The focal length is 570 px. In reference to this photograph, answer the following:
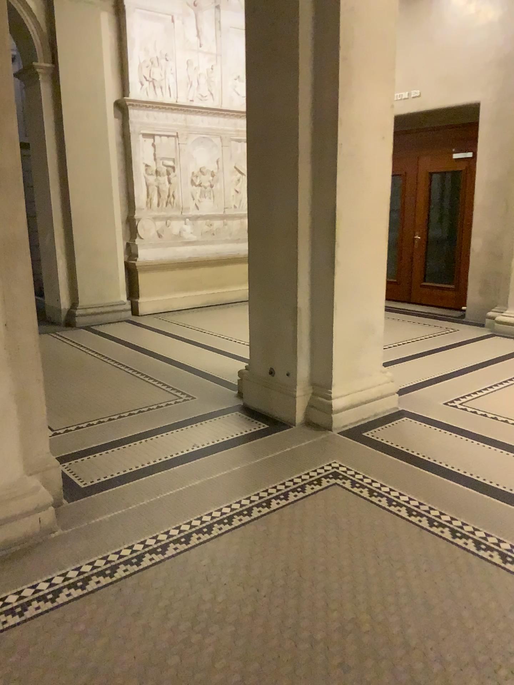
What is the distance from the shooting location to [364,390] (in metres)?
4.19

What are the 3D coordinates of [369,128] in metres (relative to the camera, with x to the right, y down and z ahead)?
(0.74, -1.35, 3.72)

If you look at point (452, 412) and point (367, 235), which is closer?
point (367, 235)

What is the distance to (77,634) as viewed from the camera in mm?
2078

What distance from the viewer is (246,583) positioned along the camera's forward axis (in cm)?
235

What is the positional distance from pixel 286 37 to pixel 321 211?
1.12 metres

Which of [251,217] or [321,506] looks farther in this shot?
[251,217]

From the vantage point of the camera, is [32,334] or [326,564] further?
[32,334]

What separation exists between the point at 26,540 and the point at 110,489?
554 millimetres

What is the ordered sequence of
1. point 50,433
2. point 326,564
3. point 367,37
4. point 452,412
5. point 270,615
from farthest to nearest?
point 452,412 > point 50,433 > point 367,37 > point 326,564 > point 270,615

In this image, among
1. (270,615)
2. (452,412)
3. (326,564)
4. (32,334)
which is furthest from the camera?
(452,412)

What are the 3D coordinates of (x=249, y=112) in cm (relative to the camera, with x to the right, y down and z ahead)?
(-5, -150, 385)

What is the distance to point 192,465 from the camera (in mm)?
3414

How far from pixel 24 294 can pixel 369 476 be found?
2092 millimetres

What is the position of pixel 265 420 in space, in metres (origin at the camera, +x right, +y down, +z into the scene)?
(0.07, 0.61, 4.11)

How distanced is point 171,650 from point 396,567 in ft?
3.29

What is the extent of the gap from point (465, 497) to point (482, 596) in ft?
2.57

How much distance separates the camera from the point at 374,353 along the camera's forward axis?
4.21 m

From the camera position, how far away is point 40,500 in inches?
107

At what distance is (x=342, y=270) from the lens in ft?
12.8

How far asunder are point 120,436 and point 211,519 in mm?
1240

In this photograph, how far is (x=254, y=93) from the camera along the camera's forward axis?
3797 mm

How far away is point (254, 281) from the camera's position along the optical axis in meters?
4.16
